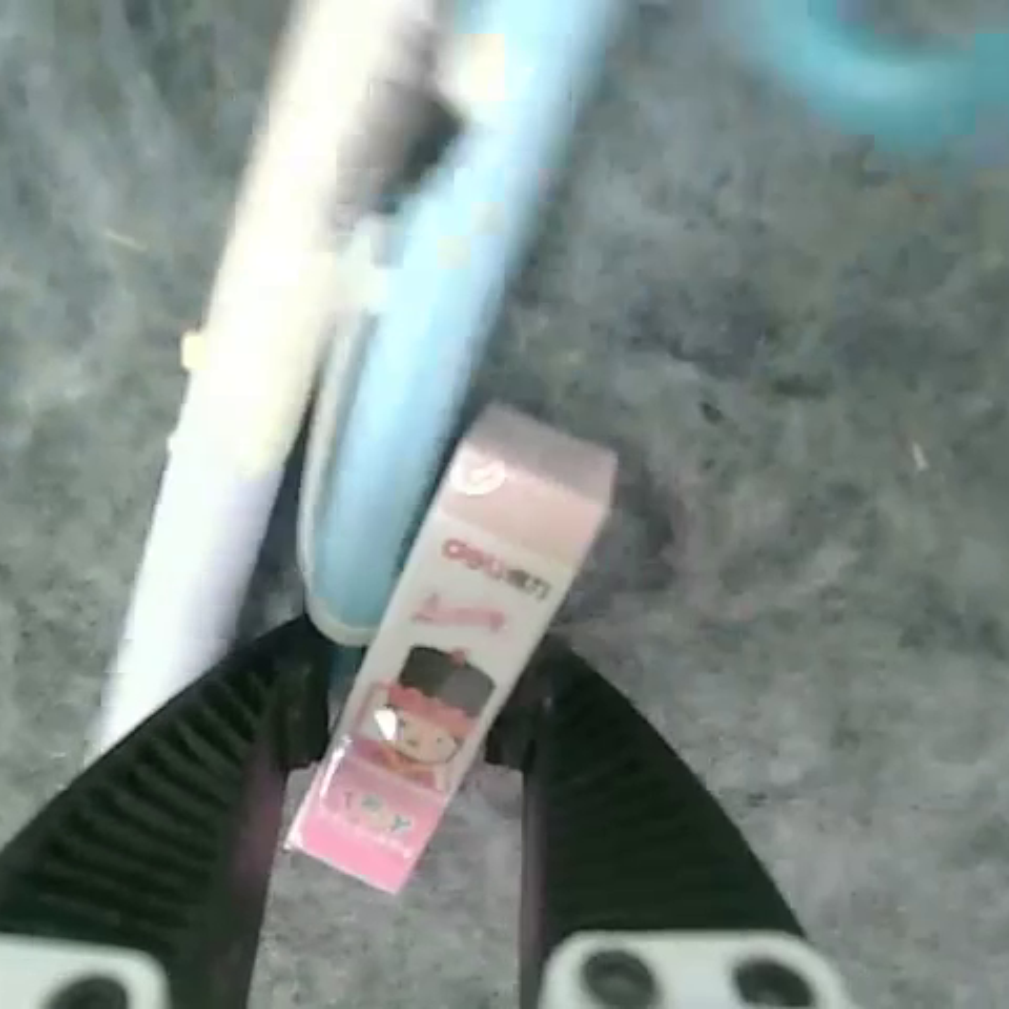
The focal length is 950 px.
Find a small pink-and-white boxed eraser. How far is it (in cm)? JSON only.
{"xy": [457, 556], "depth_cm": 10.1}
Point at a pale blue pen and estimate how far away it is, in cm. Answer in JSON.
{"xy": [436, 295], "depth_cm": 9.4}
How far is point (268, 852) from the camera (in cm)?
10.2
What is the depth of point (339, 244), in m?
0.096
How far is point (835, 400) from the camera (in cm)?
10.9
